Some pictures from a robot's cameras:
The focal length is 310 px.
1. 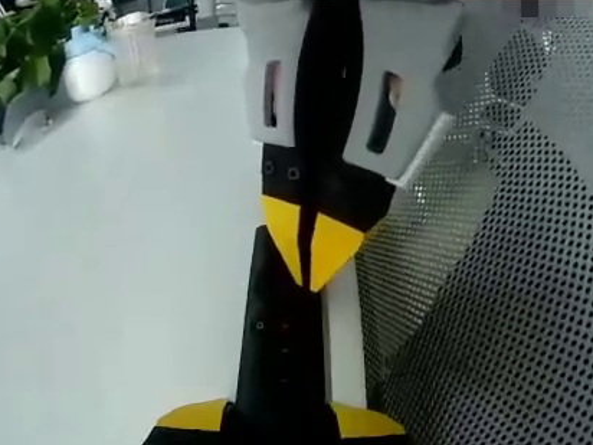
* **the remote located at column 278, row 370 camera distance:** 11.2 cm
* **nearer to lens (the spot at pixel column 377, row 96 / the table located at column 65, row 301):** The spot at pixel column 377, row 96
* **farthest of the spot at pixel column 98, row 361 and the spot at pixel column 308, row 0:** The spot at pixel column 98, row 361
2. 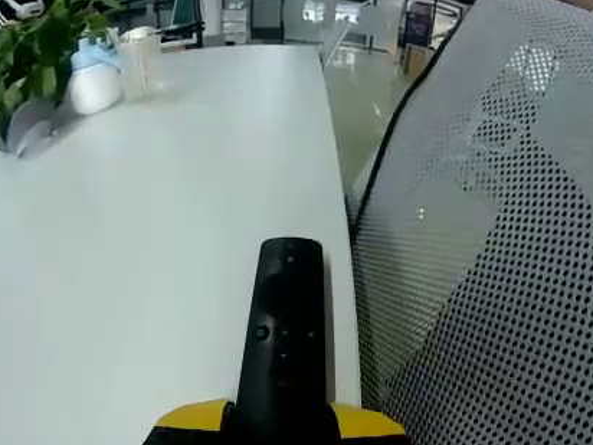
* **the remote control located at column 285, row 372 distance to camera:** 10.6 cm
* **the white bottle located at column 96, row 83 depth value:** 43.4 cm
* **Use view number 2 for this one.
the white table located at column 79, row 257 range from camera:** 18.0 cm
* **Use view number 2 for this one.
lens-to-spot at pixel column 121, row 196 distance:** 23.9 cm
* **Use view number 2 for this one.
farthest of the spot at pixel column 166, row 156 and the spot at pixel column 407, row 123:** The spot at pixel column 166, row 156
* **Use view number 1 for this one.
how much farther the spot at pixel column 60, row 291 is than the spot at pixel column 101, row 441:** 5.9 cm
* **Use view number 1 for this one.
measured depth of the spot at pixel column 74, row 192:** 23.0 cm
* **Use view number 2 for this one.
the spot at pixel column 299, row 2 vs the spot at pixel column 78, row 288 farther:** The spot at pixel column 299, row 2
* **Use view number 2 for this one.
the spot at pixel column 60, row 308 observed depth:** 14.5 cm
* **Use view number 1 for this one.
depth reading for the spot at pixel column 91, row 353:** 12.6 cm
